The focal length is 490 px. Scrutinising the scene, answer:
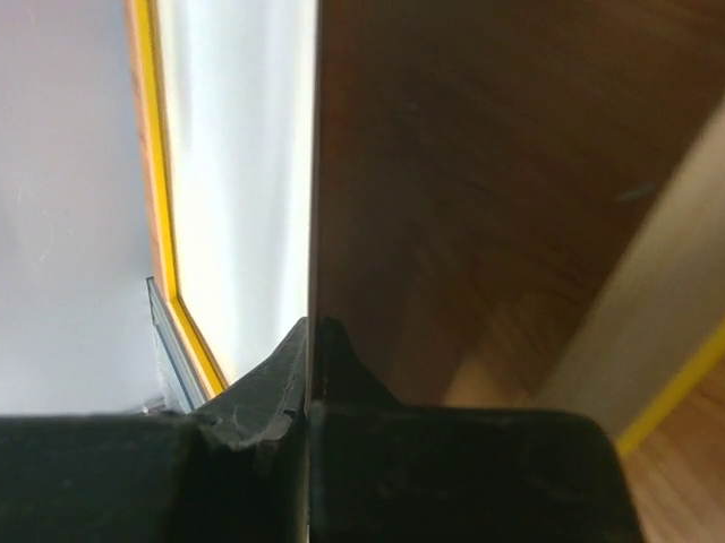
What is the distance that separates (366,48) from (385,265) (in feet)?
0.22

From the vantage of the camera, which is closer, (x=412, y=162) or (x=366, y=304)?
(x=412, y=162)

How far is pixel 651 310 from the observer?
0.311ft

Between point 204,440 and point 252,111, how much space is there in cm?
19.6

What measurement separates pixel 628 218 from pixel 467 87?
0.05 m

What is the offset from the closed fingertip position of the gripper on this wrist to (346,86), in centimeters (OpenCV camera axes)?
(0.9, -7.7, 0.8)

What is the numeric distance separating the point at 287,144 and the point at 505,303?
0.11m

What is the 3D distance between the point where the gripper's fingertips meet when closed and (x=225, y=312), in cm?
20.0

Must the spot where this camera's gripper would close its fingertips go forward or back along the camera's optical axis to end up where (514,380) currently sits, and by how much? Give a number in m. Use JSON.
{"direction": "back", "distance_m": 0.020}

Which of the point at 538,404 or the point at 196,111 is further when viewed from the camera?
the point at 196,111

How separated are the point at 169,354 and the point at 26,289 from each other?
0.18 metres

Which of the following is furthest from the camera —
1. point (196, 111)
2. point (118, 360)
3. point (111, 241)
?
point (118, 360)

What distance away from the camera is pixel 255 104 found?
0.21 m

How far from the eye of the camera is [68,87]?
435mm

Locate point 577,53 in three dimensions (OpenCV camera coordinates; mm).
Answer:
(41, -41, 94)

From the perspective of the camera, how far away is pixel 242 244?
0.27 metres

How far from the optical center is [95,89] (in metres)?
0.45

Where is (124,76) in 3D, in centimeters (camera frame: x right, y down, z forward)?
(-23.1, -18.9, 45.4)

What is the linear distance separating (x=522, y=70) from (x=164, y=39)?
0.26 metres

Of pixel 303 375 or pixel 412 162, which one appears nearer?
pixel 303 375

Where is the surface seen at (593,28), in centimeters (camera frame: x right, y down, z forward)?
(4.2, -4.4, 9.0)

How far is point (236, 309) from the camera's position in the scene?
0.31 meters

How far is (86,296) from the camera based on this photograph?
0.60 m

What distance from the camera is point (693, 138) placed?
8.2 centimetres

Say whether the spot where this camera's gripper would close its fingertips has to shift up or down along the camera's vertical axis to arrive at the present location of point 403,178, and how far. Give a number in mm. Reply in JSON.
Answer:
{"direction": "up", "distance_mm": 45}

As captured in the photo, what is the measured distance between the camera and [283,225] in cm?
21.7

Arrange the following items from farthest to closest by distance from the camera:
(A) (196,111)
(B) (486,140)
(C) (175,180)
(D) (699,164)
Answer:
(C) (175,180)
(A) (196,111)
(B) (486,140)
(D) (699,164)
